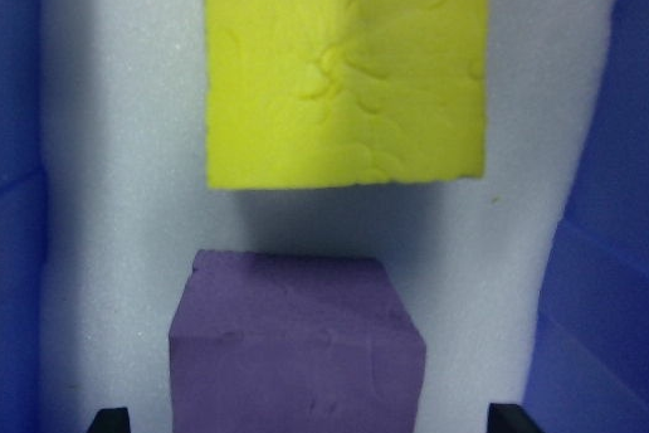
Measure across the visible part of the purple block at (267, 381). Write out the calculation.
Physical size: about 6.2 cm
Edges: (170, 381), (423, 381)
Size in the image = 423 - 170 = 253 px
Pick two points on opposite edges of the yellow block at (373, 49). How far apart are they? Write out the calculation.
Physical size: about 5.7 cm
Edges: (206, 49), (486, 49)
Size in the image = 486 - 206 = 280 px
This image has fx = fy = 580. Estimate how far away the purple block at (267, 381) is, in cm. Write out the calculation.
Distance from the camera = focal length * physical size / size in the image = 580 * 6.2 / 253 = 14.2 cm
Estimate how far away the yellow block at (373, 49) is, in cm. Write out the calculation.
Distance from the camera = focal length * physical size / size in the image = 580 * 5.7 / 280 = 11.8 cm
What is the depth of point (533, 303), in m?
0.20
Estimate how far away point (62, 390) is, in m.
0.21
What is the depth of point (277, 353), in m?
0.14
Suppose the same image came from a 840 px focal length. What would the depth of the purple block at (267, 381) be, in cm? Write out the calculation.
Distance from the camera = focal length * physical size / size in the image = 840 * 6.2 / 253 = 20.6 cm
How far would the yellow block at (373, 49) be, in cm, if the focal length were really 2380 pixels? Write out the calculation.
Distance from the camera = focal length * physical size / size in the image = 2380 * 5.7 / 280 = 48.5 cm
